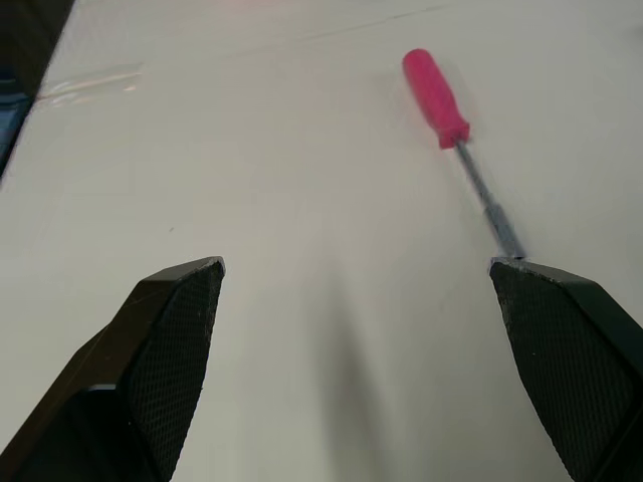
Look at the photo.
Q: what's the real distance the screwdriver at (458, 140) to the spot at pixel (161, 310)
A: 213 millimetres
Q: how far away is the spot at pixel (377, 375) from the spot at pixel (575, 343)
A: 109 millimetres
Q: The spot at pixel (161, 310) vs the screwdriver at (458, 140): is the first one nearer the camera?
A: yes
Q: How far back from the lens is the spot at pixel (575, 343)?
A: 68 millimetres
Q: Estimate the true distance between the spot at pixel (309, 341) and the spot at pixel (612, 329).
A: 130 millimetres
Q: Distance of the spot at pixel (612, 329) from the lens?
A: 63 millimetres
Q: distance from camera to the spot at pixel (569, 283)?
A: 74 millimetres
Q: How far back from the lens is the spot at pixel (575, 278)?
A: 76 millimetres
